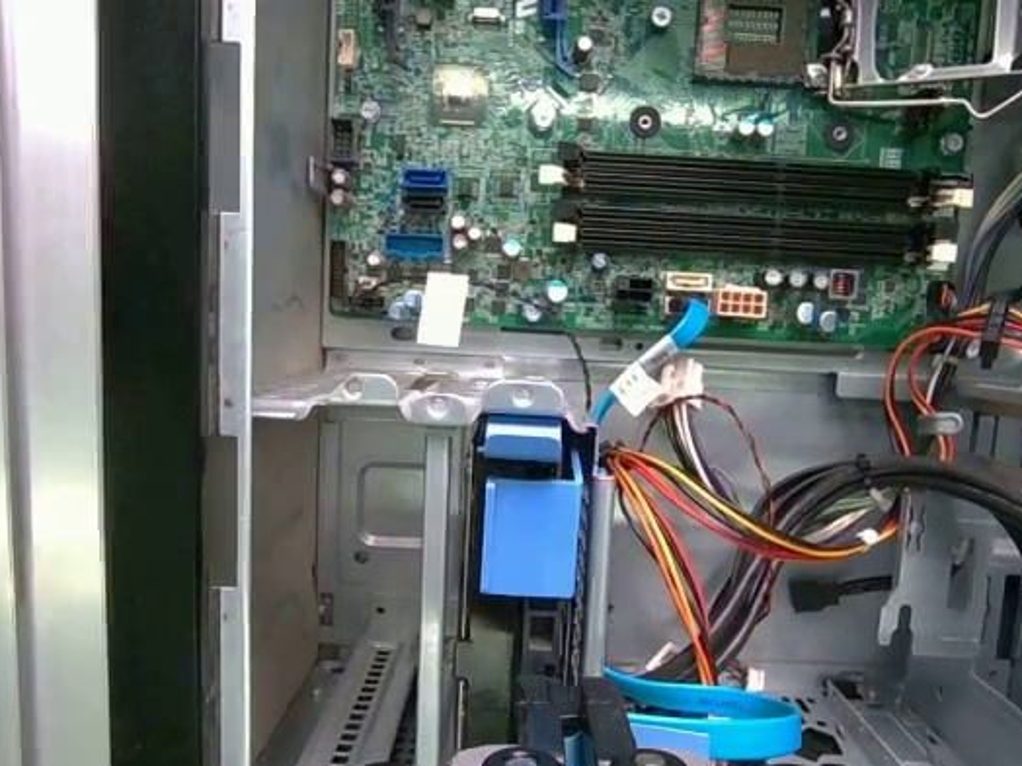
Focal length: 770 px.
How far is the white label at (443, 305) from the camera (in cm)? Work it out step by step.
Actual span: about 2.4 cm
Edge pixels: (436, 346), (449, 273)
Span in the image = sqrt((449 - 436)^2 + (346 - 273)^2) = 74 px
Distance from the camera = focal length * actual span / span in the image = 770 * 2.4 / 74 = 25.0 cm
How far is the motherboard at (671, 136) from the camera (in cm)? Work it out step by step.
Actual span: about 24.2 cm
Edge pixels: (332, 125), (965, 146)
Span in the image = sqrt((965 - 332)^2 + (146 - 125)^2) = 633 px
Distance from the camera = focal length * actual span / span in the image = 770 * 24.2 / 633 = 29.4 cm
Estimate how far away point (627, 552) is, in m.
0.33
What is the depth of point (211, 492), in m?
0.16
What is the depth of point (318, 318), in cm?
30.5
